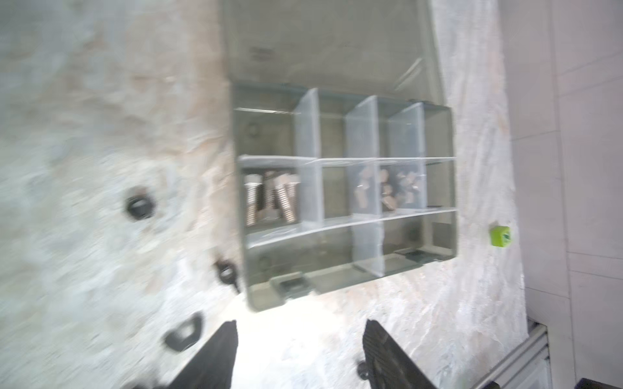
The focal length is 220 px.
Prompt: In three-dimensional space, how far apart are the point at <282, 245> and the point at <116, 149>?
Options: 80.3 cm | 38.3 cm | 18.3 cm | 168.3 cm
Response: 18.3 cm

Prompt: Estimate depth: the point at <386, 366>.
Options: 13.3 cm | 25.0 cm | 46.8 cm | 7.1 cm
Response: 7.1 cm

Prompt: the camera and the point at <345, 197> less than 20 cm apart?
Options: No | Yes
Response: No

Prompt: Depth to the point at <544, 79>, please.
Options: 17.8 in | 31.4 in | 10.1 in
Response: 17.8 in

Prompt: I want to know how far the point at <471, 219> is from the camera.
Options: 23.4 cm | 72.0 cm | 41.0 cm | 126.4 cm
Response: 41.0 cm

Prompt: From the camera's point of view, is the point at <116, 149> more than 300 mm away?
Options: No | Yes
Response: No

